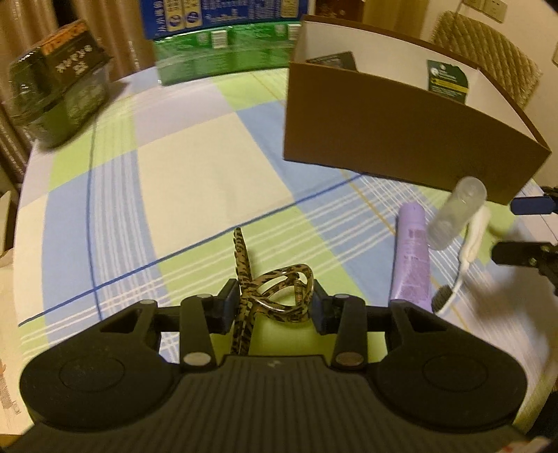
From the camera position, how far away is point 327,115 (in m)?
0.232

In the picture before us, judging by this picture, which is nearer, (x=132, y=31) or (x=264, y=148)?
(x=264, y=148)

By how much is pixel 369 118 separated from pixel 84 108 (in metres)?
0.433

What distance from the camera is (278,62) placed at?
16.47 inches

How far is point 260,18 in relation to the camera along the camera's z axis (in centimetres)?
34.2

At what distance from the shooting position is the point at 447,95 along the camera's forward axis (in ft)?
1.064

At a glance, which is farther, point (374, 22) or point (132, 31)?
point (132, 31)

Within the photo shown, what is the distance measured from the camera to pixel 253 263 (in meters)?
0.230

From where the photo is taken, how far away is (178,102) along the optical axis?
1.198 ft

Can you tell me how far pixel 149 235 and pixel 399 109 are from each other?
270 millimetres

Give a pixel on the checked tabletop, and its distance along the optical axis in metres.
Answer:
(192, 174), 0.281 metres

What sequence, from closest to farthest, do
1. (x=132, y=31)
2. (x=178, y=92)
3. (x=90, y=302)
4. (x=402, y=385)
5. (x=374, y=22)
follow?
1. (x=402, y=385)
2. (x=90, y=302)
3. (x=178, y=92)
4. (x=374, y=22)
5. (x=132, y=31)

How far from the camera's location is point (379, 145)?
9.84 inches

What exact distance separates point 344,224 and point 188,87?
35.3cm

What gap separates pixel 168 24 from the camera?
30.2 centimetres

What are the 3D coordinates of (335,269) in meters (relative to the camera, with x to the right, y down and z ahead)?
(0.055, 0.042, 0.228)

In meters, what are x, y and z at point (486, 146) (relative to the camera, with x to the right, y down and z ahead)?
(0.236, -0.085, 0.207)

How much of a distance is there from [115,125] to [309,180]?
0.313 metres
